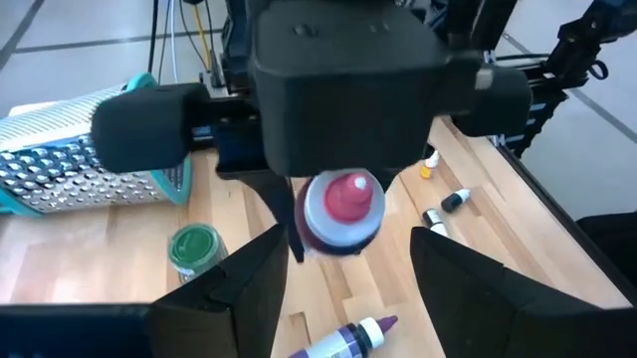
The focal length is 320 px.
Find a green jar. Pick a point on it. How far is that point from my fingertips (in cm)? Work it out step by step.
Where the fingertips would meet: pixel (351, 238), depth ≈ 11.0 cm
Green jar: pixel (197, 252), depth ≈ 27.7 cm
Ahead = object depth − fingertip depth = 27.7 − 11.0 = 16.7 cm
Right of the fingertips ≈ -11.7 cm
Down from the fingertips ≈ 4.1 cm
Distance = √(ahead² + right² + down²) = √(16.7² + (-11.7)² + 4.1²) = 20.8 cm
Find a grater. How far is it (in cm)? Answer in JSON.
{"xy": [56, 179], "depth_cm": 35.8}
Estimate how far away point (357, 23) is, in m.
0.086
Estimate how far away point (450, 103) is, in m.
0.081
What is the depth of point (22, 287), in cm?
35.5
